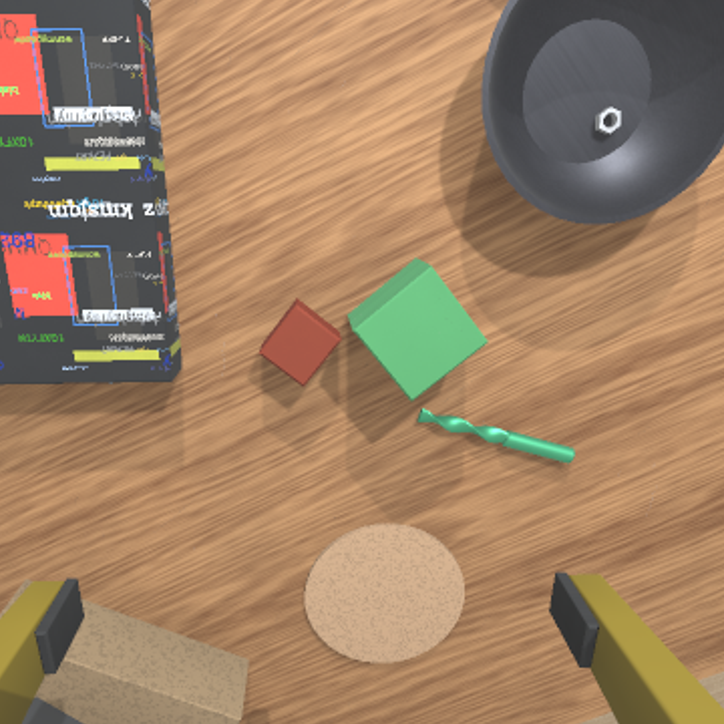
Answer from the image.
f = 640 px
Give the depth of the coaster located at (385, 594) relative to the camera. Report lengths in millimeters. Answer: Around 378mm
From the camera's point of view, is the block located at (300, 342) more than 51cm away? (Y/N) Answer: N
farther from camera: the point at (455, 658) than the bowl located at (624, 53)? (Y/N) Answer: Y
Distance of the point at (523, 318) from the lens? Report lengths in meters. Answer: Around 0.349m
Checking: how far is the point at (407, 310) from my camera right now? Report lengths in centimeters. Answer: Around 29.7cm
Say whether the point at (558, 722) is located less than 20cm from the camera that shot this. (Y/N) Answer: N
